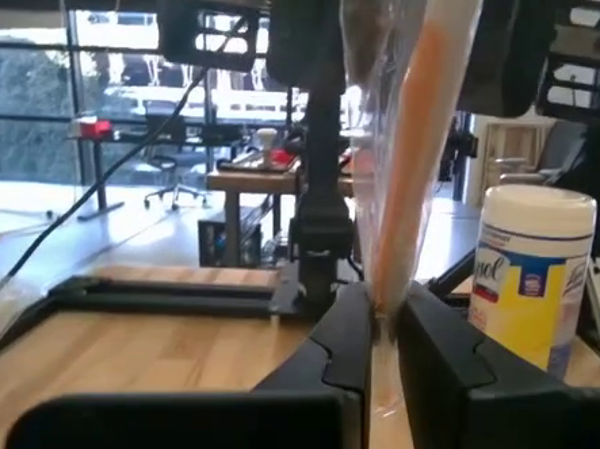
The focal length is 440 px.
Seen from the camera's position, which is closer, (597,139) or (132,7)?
(597,139)

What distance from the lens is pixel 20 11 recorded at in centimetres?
431.5

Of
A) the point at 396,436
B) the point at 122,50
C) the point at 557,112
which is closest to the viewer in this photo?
the point at 557,112

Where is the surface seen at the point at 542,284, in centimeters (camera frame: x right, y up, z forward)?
(22.6, -5.6, 38.6)

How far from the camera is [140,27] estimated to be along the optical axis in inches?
165.67

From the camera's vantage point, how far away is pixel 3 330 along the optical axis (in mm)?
300

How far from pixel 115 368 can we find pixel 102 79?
4.470 meters

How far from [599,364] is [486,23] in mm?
514

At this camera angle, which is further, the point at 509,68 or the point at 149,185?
the point at 149,185

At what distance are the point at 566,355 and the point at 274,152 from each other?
1749mm

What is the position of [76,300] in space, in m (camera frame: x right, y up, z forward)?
(-0.308, -0.107, 0.642)

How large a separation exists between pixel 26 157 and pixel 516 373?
536.2 centimetres

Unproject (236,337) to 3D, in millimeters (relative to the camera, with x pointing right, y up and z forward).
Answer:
(-79, -143, 567)

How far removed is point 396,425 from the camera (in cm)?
40.1

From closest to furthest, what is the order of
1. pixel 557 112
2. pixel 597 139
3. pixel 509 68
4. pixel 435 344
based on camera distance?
1. pixel 435 344
2. pixel 509 68
3. pixel 557 112
4. pixel 597 139

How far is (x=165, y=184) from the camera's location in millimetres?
4454

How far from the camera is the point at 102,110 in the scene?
14.479 feet

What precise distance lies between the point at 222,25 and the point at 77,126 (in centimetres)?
432.0

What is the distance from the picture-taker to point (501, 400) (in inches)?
1.92

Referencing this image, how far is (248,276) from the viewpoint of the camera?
0.755m

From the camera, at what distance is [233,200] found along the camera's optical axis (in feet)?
6.044

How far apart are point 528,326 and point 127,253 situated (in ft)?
10.318

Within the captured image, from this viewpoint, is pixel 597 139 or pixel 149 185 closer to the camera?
pixel 597 139
